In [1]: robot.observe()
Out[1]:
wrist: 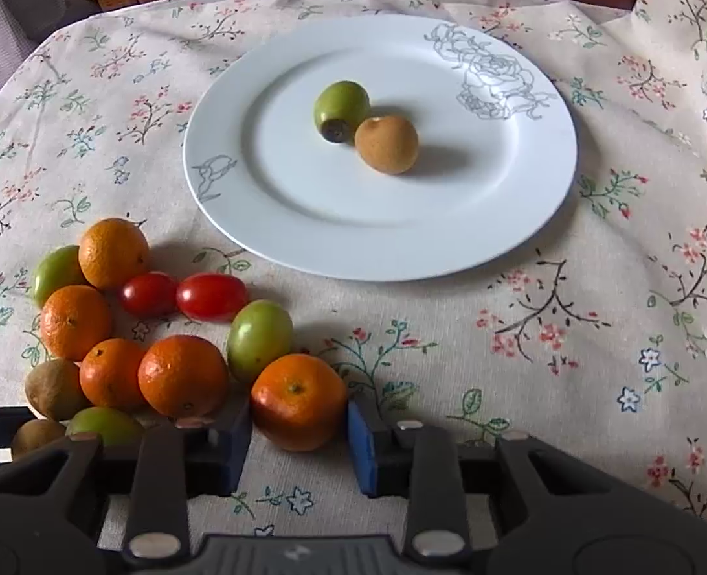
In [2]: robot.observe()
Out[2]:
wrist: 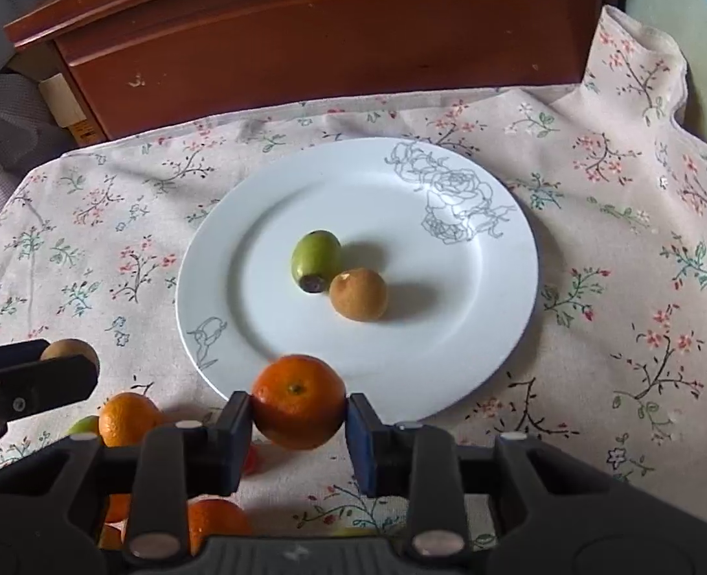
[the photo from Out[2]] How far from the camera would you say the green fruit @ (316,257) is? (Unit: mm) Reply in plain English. The green fruit @ (316,257) sits about 254 millimetres away.
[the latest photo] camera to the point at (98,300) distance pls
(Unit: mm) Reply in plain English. Its depth is about 297 millimetres.
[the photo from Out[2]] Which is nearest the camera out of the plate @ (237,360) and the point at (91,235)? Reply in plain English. It's the plate @ (237,360).
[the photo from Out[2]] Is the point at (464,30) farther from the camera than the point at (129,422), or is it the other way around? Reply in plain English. I think the point at (464,30).
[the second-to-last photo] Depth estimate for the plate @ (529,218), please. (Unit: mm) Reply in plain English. Approximately 197 millimetres.
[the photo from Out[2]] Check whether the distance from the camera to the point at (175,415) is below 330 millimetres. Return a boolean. True
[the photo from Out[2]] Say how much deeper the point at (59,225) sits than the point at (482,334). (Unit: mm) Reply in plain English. 132 millimetres farther.
